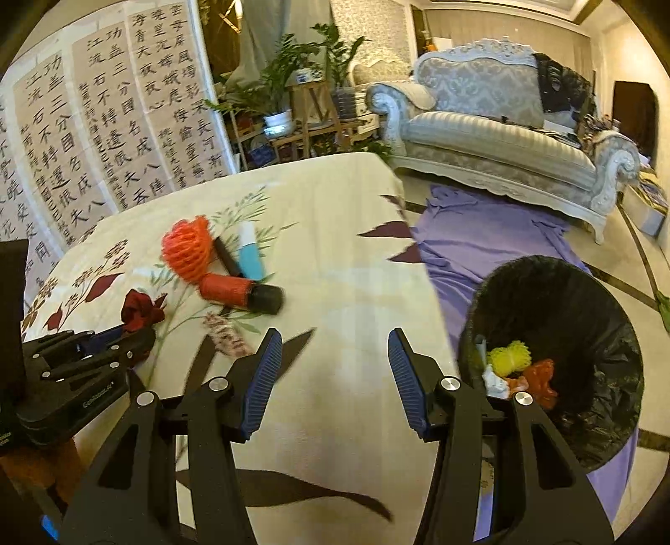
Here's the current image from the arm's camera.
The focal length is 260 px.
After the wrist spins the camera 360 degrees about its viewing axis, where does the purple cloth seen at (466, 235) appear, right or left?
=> right
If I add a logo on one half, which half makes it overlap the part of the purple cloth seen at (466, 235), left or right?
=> right
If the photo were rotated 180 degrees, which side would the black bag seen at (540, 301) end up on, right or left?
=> left
